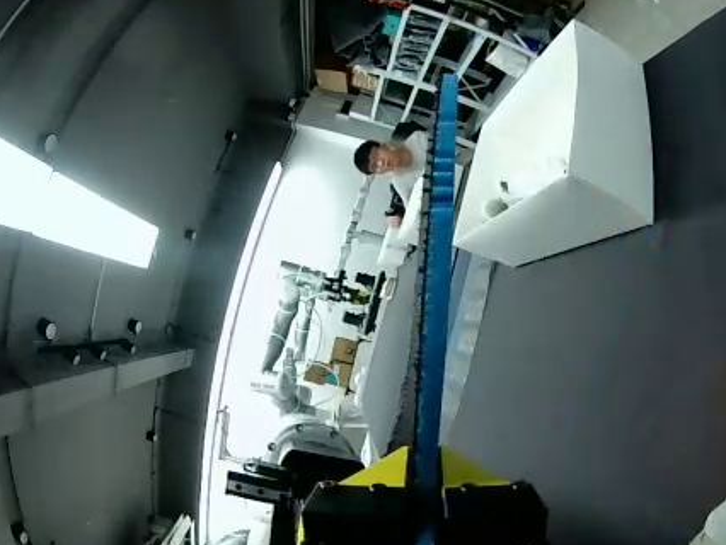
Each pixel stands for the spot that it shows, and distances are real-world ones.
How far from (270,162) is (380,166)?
3.38 m

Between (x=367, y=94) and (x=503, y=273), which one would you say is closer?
(x=503, y=273)

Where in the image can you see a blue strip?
[437, 271]

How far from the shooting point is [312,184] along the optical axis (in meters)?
4.91

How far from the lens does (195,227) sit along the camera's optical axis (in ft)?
15.16

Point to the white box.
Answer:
(561, 154)

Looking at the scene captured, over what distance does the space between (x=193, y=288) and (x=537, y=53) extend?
4.93 meters

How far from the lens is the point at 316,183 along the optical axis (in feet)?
16.12

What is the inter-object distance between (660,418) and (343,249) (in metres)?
3.81

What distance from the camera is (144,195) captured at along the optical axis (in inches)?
128.69

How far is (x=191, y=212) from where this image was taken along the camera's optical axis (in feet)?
14.46

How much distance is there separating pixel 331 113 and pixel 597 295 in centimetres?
519.6

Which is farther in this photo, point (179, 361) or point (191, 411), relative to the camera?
point (191, 411)

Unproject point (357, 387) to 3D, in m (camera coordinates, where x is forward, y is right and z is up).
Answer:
(4.229, -0.096, -1.397)

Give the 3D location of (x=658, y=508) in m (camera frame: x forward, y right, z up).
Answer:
(0.187, 0.263, -0.212)

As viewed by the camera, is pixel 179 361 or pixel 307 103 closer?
pixel 179 361

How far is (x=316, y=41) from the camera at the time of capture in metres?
4.28

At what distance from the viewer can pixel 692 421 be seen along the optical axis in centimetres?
19.4

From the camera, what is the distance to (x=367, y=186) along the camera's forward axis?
4.15 metres
